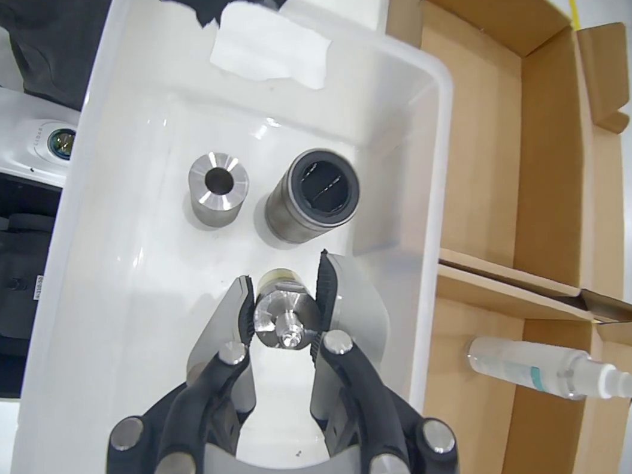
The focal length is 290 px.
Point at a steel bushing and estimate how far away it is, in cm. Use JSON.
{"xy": [219, 189], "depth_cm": 19.3}
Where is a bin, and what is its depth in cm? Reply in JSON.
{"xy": [438, 152], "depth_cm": 17.9}
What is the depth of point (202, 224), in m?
0.229
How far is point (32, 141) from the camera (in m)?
0.389
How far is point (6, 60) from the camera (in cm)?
41.7
